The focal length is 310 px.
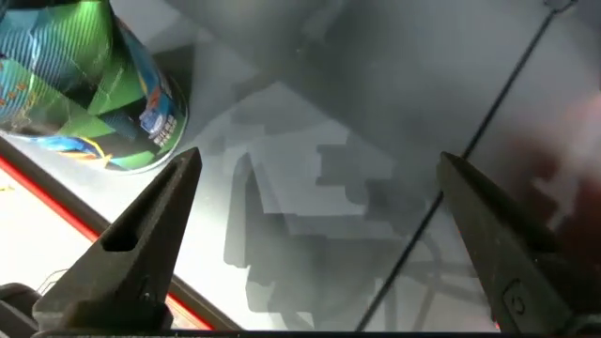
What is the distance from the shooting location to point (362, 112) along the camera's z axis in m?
0.201

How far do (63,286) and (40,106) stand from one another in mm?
65

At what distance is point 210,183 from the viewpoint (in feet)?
0.596

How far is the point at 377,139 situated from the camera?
0.197 m

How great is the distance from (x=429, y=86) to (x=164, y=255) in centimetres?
19.4

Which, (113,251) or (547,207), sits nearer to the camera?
(113,251)

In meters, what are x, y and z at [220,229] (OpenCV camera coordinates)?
(-0.045, 0.036, 0.175)

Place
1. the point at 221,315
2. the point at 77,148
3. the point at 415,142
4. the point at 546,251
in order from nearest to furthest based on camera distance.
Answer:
the point at 546,251 → the point at 77,148 → the point at 221,315 → the point at 415,142

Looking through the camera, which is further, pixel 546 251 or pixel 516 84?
pixel 516 84

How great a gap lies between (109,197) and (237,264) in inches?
3.21

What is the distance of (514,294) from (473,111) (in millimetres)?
162

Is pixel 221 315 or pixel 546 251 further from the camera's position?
pixel 221 315

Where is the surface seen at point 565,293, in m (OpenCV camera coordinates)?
(0.055, 0.027, 0.064)

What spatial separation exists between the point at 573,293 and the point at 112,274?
0.098 metres

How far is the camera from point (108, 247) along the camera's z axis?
0.249ft

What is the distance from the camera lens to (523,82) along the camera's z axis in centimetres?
21.8

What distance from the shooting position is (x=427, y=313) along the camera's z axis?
0.563 ft

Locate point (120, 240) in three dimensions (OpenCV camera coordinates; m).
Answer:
(-0.046, 0.019, 0.079)

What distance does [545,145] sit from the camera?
0.206m

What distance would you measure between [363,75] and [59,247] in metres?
0.208

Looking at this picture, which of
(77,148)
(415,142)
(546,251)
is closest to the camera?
(546,251)

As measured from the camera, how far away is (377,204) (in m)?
0.186

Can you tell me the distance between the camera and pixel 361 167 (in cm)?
19.1
